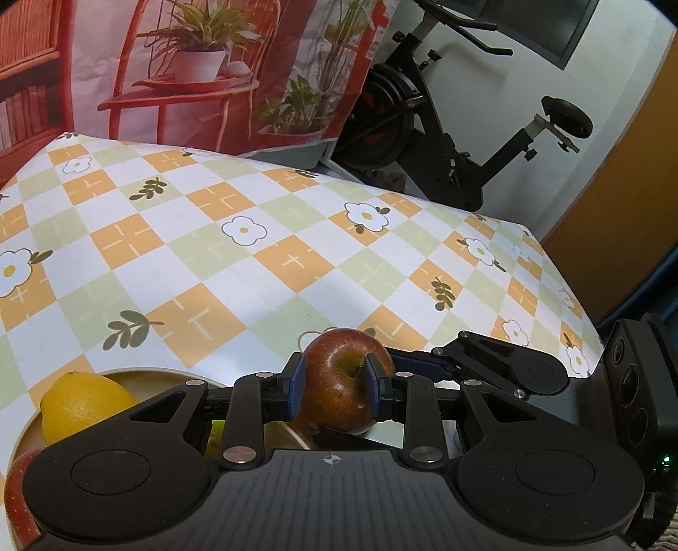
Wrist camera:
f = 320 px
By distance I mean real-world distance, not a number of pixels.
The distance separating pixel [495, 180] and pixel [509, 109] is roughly 0.347 m.
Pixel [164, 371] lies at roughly 0.156 m from the camera.
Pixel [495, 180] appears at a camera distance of 1.260 m.
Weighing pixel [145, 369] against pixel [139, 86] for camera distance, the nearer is pixel [145, 369].
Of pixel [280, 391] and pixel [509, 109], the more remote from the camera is pixel [509, 109].
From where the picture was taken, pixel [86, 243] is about 0.217 m away.
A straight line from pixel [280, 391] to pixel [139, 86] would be 0.734 m long.
